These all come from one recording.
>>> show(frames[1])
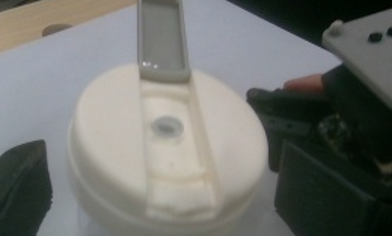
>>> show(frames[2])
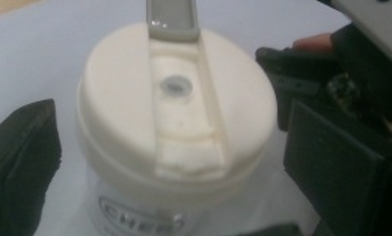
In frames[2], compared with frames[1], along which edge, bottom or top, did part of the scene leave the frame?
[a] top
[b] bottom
a
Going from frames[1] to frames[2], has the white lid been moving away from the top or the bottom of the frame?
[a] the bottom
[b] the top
a
